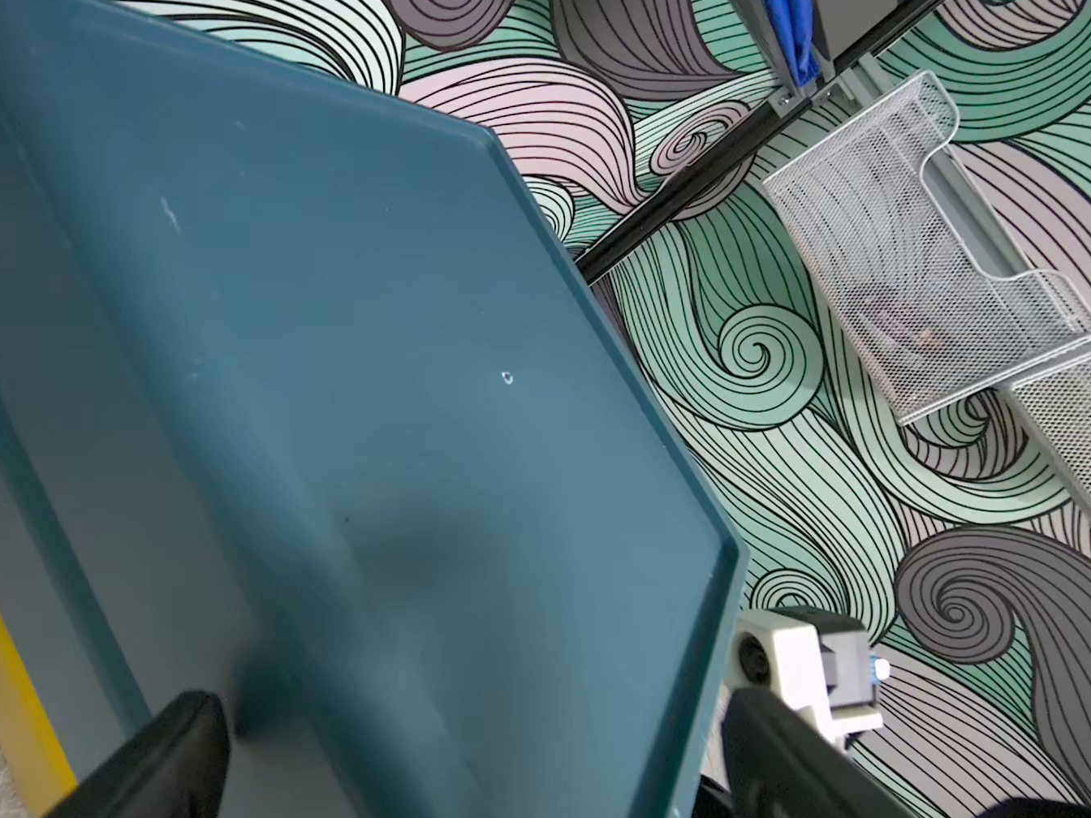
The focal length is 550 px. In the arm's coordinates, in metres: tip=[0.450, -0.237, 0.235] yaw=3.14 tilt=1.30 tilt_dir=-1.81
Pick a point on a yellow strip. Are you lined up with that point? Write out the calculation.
Yellow strip: at (37, 760)
Going straight down, the gripper lands at: (460, 716)
Gap right in the picture ≈ -0.042 m
Gap up in the picture ≈ 0.016 m, ignoring height (the point only appears below the landing spot because of the viewpoint)
Picture right, in the arm's axes = (cos(yaw), sin(yaw)) = (cos(3.14), sin(3.14)) = (-1.000, 0.002)
Picture up, in the arm's axes = (-sin(yaw), cos(yaw)) = (-0.002, -1.000)
Move = gap right × picture right + gap up × picture up = -0.042 × (-1.000, 0.002) + 0.016 × (-0.002, -1.000) = (0.042, -0.016) m
New position = tip + move = (0.450, -0.237) + (0.042, -0.016) = (0.492, -0.253) m
Distance to move = √(0.042² + (-0.016)²) = 0.045 m
Lined up (within 0.02 m)? 0.045 ≥ 0.02, so no
